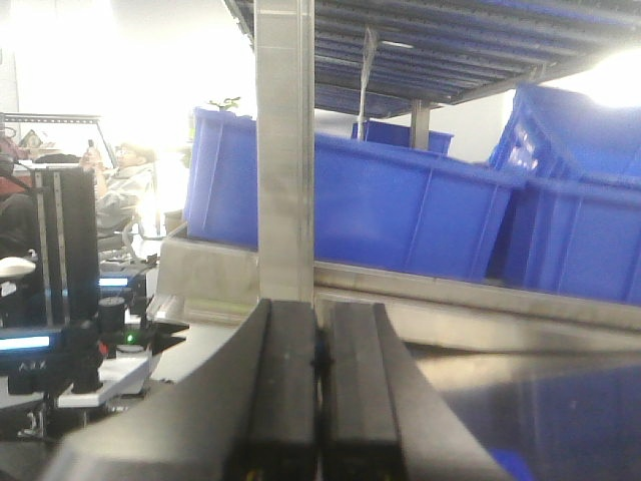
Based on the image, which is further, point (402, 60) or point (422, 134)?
point (422, 134)

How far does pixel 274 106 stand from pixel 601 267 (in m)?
0.48

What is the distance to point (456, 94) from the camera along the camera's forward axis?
143.7cm

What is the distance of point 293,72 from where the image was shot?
0.52 metres

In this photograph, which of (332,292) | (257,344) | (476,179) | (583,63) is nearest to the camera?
(257,344)

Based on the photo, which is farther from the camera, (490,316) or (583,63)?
(583,63)

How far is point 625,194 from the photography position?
63.7cm

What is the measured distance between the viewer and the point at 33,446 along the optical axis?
50.89 inches

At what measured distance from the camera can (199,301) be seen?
0.62 meters

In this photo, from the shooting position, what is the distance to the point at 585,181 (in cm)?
64.8

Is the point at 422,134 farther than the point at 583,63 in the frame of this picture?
Yes

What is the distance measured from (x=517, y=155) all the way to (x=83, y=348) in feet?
3.23

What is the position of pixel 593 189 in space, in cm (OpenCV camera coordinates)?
(36.1, -3.7, 63.6)

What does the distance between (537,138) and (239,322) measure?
511 mm

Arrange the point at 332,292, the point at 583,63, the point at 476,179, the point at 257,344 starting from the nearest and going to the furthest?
the point at 257,344 → the point at 332,292 → the point at 476,179 → the point at 583,63

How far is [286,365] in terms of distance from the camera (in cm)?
8.7

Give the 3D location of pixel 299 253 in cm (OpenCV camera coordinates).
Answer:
(-1.0, 3.8, 55.4)

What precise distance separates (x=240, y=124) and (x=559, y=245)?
0.44m

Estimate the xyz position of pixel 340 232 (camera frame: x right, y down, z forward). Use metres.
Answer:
(0.042, 0.019, 0.674)

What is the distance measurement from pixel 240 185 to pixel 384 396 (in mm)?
565

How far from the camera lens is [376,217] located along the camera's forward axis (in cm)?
67.4

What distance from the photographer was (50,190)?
4.018 feet

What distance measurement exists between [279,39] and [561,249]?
0.45 m
